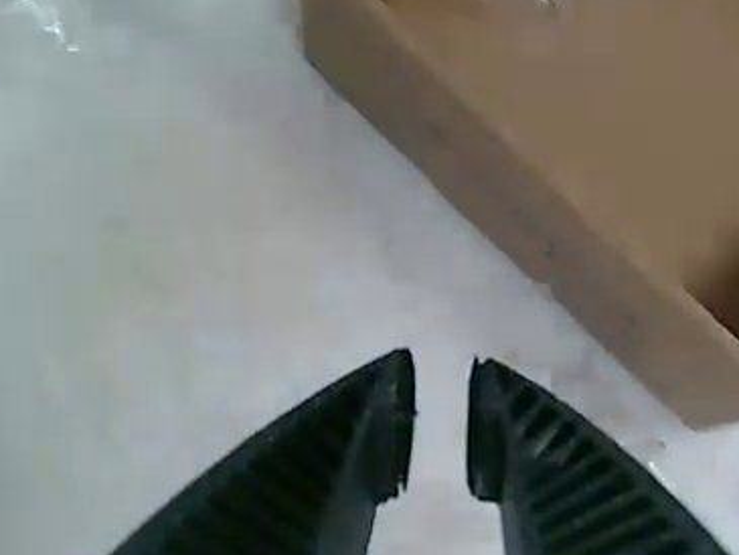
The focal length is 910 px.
Query: Looking at this photo, what's the depth of point column 503, row 104?
[A] 0.174 m
[B] 0.280 m
Result: [B] 0.280 m
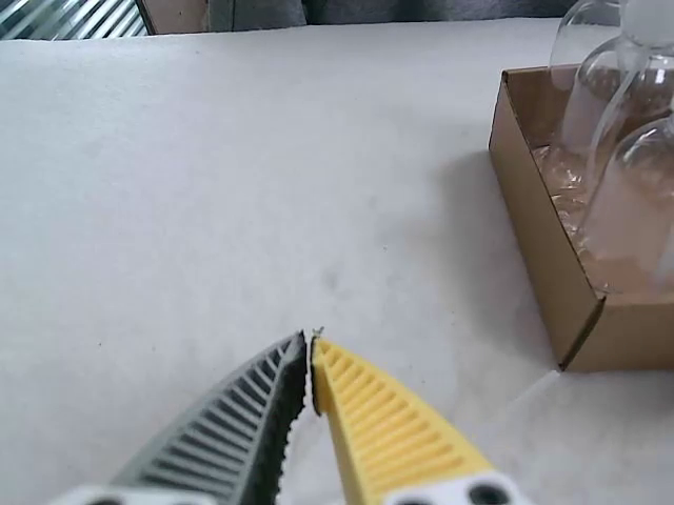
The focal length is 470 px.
Query: Looking at this photo, what's the depth of point column 250, row 74?
[A] 2.046 m
[B] 0.473 m
[C] 1.256 m
[D] 0.771 m
Result: [B] 0.473 m
